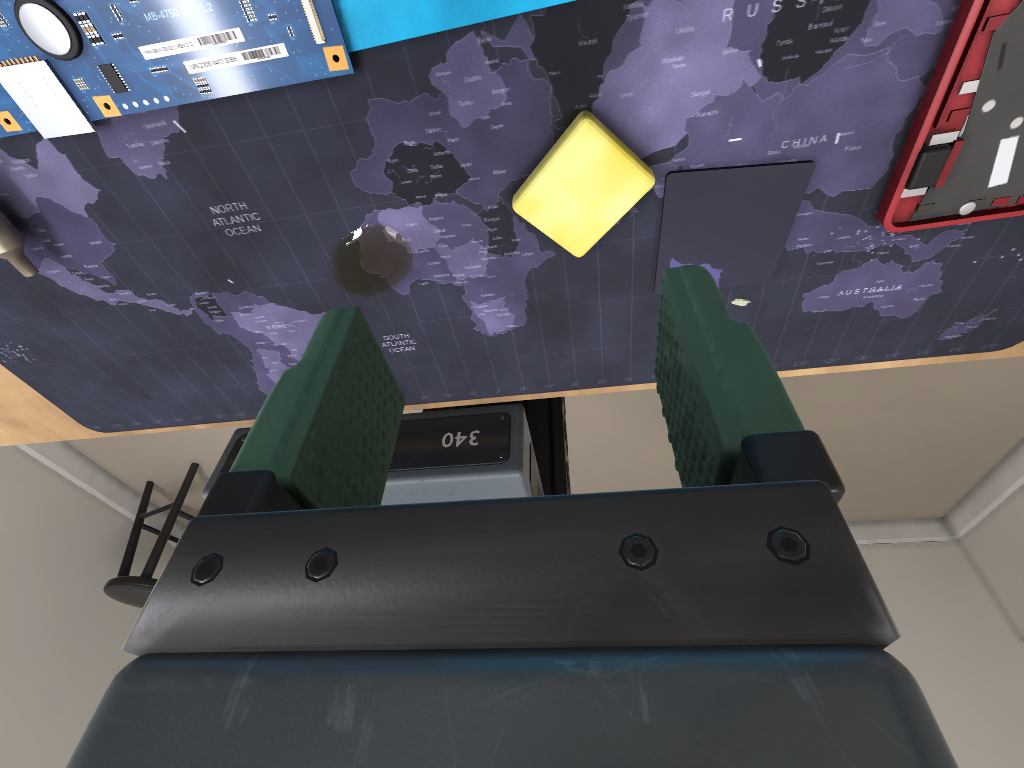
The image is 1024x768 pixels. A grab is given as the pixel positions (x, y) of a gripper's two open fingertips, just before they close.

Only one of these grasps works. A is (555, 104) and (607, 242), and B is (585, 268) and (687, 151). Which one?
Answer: A

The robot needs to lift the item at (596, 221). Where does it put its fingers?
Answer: [[528, 141], [626, 224]]

